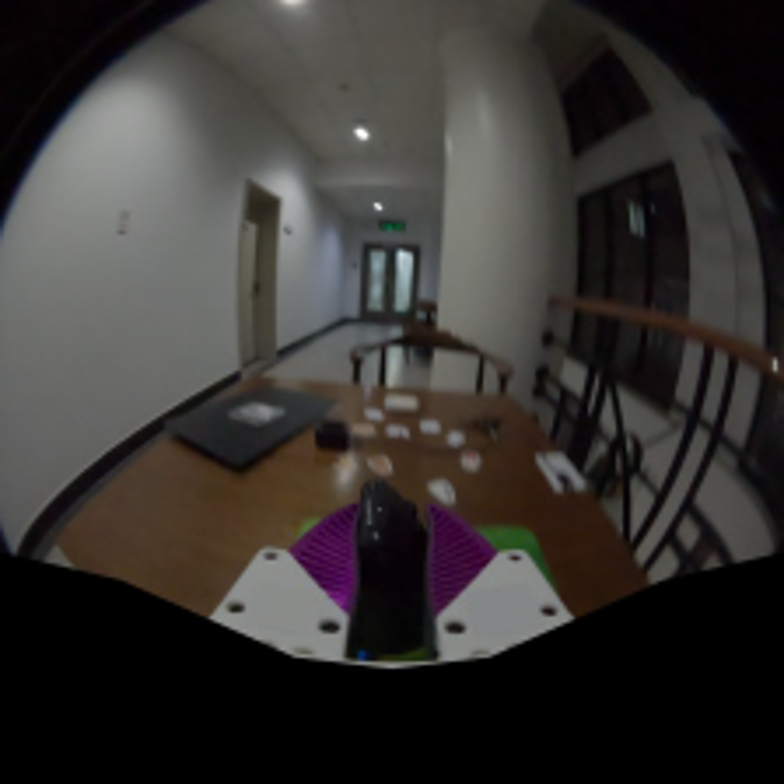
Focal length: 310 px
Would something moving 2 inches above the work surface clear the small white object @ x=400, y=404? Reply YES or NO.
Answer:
YES.
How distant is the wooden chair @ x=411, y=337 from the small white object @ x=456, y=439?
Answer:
36.6 inches.
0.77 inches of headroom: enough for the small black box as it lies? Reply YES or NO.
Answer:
NO.
